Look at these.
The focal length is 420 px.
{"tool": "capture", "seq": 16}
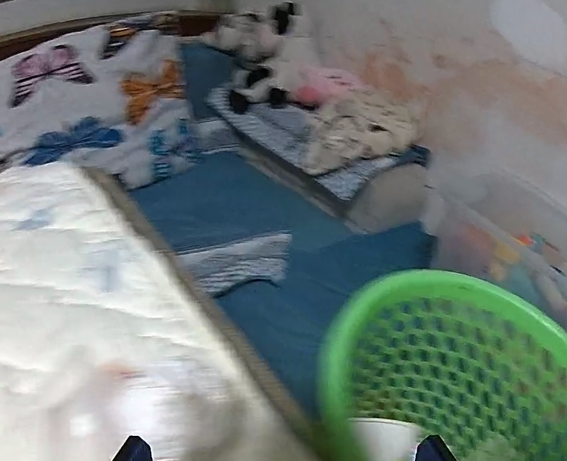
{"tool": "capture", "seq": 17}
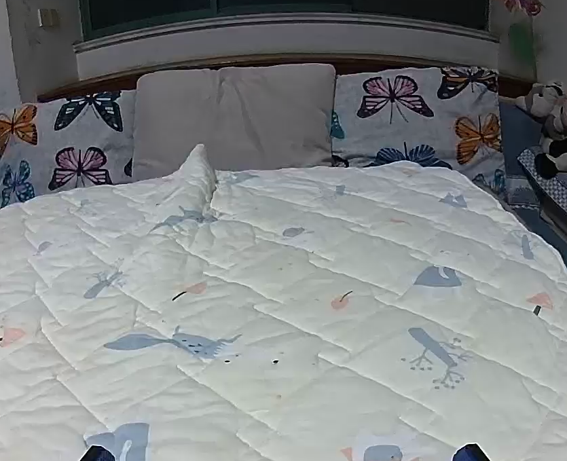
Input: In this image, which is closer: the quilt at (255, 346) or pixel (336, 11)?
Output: It looks like the quilt at (255, 346) is nearer.
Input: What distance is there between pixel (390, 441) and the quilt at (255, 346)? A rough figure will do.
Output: About 0.11 metres apart.
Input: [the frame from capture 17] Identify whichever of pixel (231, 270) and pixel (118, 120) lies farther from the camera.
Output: Pixel (118, 120) is further.
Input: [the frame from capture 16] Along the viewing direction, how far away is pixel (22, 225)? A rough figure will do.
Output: About 0.35 metres from the camera.
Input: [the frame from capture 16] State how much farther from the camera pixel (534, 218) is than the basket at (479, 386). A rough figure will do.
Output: by 0.42 metres
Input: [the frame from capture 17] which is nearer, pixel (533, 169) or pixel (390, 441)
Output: Pixel (390, 441) is nearer.
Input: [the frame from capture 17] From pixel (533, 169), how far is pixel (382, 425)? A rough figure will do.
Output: That's roughly 1.33 metres.
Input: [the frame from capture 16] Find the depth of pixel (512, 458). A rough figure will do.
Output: Around 0.33 metres.
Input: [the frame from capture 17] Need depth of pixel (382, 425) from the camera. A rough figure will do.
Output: That's 0.21 metres.
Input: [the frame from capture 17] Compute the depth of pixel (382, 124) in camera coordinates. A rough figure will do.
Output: It's roughly 1.15 metres from the lens.
